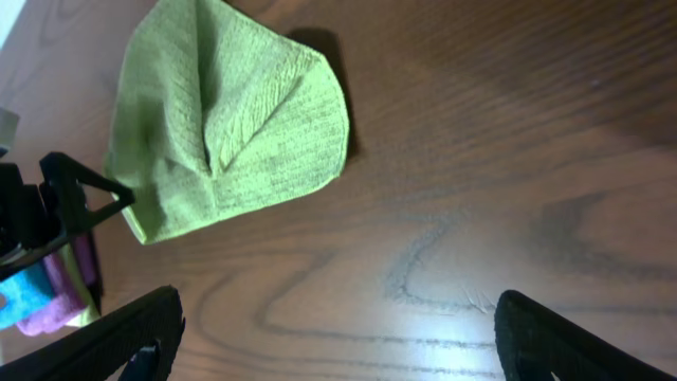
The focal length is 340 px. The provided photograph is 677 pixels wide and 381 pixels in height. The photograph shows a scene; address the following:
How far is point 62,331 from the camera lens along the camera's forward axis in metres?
0.554

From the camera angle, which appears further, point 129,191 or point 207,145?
point 129,191

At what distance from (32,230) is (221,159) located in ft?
0.454

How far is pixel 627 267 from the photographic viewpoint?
0.158 meters

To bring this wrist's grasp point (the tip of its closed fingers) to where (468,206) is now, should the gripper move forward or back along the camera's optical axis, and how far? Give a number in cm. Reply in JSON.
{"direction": "forward", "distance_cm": 10.1}

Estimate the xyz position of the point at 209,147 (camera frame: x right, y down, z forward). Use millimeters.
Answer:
(-107, -35, 293)

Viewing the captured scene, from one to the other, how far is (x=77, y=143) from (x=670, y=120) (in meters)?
0.617

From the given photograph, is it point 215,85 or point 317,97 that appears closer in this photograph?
point 317,97

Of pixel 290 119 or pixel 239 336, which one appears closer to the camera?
pixel 290 119

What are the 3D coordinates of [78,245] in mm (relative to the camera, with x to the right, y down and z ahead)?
(-353, 77, 467)

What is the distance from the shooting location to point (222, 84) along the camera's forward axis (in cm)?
30.6

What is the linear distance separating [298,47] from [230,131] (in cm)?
8.8

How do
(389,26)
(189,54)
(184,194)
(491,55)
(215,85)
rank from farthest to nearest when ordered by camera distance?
(184,194)
(215,85)
(189,54)
(389,26)
(491,55)

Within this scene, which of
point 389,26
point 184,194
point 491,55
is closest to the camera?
point 491,55

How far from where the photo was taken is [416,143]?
0.212m

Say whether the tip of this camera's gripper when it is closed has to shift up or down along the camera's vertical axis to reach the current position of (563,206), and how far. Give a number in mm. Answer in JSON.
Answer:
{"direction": "up", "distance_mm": 26}

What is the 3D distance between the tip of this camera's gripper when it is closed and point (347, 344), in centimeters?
17.1

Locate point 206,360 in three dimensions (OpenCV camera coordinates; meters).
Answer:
(-0.129, 0.172, 0.342)

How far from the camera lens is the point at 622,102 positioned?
15.6 centimetres

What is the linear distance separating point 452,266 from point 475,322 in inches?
1.33

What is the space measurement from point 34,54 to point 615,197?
791 millimetres

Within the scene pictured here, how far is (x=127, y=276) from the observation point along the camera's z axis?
42.4 centimetres

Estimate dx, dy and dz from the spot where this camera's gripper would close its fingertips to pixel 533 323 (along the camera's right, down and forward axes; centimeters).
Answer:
(4.5, -0.5, -1.8)

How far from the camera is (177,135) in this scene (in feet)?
0.964

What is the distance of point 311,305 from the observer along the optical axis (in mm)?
264

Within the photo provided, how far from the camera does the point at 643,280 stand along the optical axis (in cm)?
15.5

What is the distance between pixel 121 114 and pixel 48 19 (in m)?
0.358
